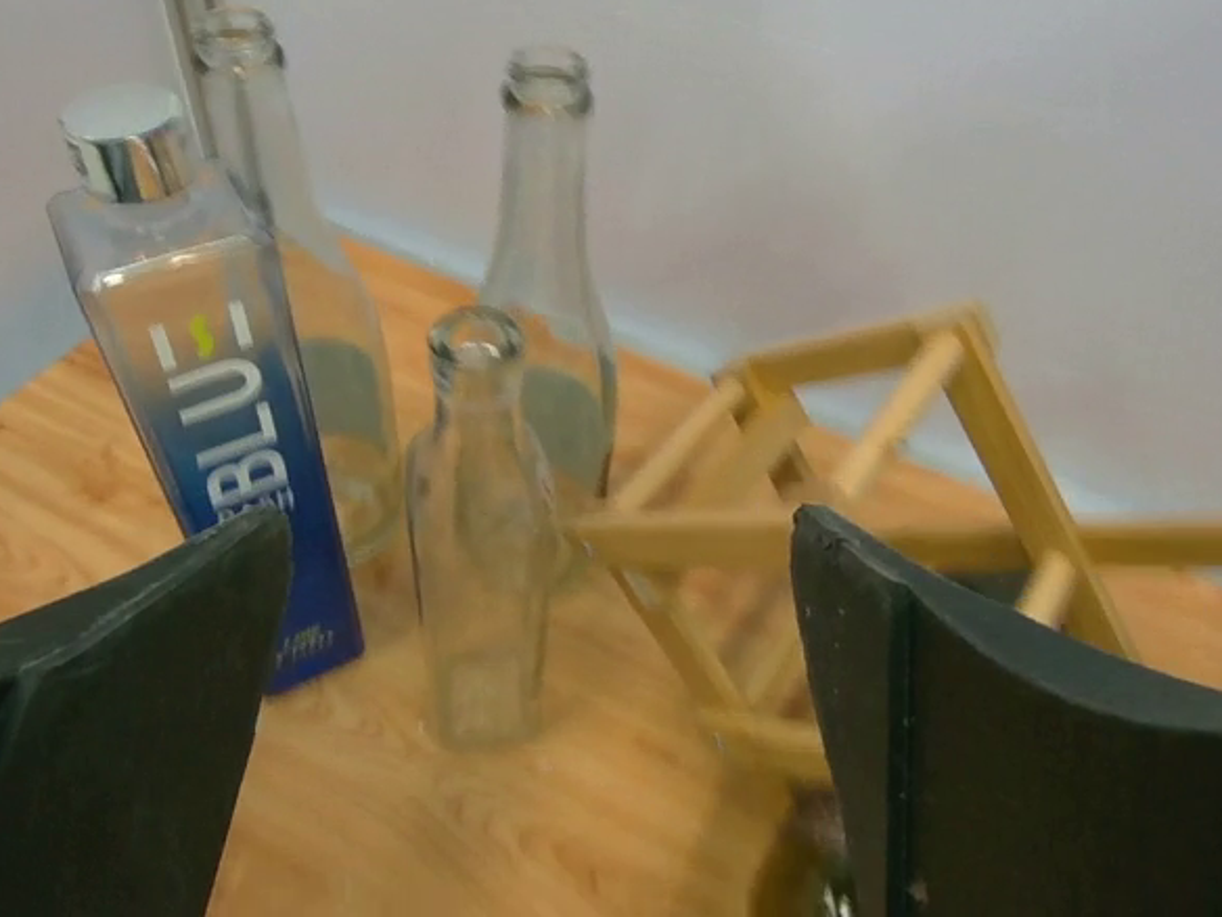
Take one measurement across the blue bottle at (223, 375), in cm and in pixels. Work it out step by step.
True size: about 5.7 cm
Edge pixels: (130, 414), (296, 345)
Apparent size = sqrt((296 - 130)^2 + (414 - 345)^2) = 180 px
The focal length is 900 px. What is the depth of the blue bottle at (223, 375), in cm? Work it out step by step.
Depth = focal length * true size / apparent size = 900 * 5.7 / 180 = 28.5 cm
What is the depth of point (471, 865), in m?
0.412
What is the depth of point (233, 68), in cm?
31.8
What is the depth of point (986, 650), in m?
0.085
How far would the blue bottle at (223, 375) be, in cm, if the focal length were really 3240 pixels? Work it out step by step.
Depth = focal length * true size / apparent size = 3240 * 5.7 / 180 = 102.6 cm
